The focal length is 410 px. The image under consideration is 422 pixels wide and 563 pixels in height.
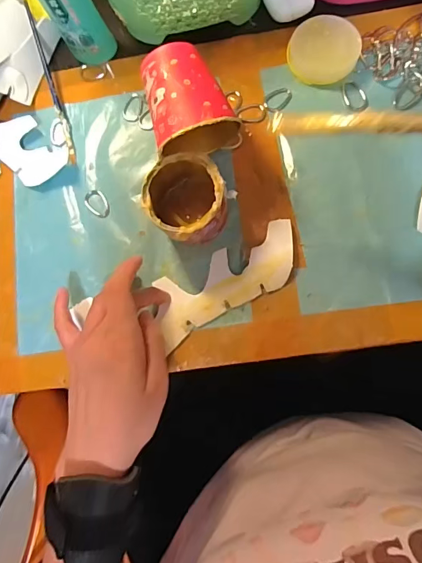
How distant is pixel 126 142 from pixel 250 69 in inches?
5.82

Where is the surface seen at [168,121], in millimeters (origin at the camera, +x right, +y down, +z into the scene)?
(-32, -120, 289)

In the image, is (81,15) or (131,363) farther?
(81,15)

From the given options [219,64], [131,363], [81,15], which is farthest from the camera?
[219,64]

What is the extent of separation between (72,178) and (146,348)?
0.646 ft

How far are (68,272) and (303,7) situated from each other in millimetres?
352

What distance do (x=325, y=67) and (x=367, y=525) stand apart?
0.358 metres

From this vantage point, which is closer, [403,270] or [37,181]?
[403,270]

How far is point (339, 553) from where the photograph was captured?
249mm

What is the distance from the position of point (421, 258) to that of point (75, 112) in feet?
1.205

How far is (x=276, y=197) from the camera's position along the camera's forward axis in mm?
379

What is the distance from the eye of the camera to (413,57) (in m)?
0.366

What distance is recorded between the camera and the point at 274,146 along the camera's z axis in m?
0.379

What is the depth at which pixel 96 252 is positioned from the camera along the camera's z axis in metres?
0.395

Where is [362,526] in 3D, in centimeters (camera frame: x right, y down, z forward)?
(8.7, 13.5, 25.9)

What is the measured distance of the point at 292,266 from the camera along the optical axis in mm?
365

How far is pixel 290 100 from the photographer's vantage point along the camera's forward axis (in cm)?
38.4

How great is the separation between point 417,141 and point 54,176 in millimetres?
353

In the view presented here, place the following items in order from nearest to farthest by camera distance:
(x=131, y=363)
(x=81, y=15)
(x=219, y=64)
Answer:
(x=131, y=363), (x=81, y=15), (x=219, y=64)

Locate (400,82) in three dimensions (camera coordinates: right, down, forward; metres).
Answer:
(0.184, -0.194, 0.368)

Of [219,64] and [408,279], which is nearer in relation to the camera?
[408,279]

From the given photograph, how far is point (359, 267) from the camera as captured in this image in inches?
14.50

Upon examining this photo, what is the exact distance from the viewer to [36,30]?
1.231 feet
